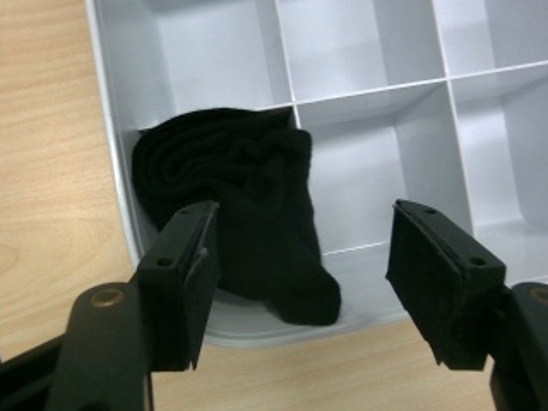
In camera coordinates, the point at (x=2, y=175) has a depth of 19 centimeters.
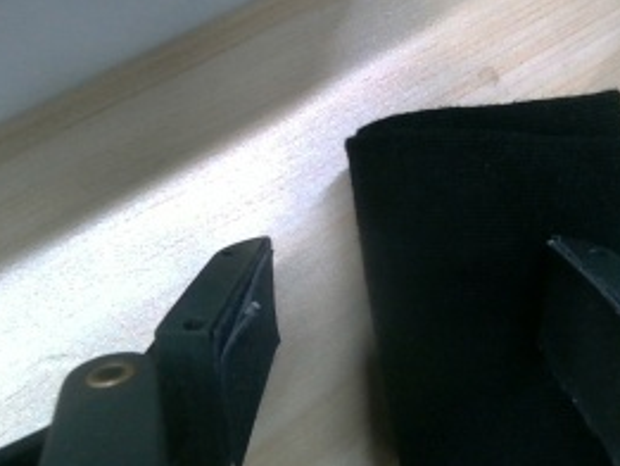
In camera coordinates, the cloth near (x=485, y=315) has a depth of 9 centimeters.
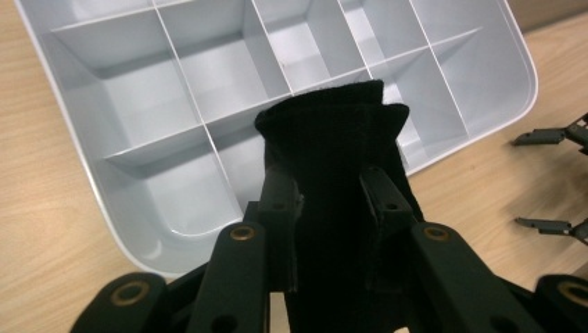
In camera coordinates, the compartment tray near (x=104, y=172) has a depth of 16 centimeters.
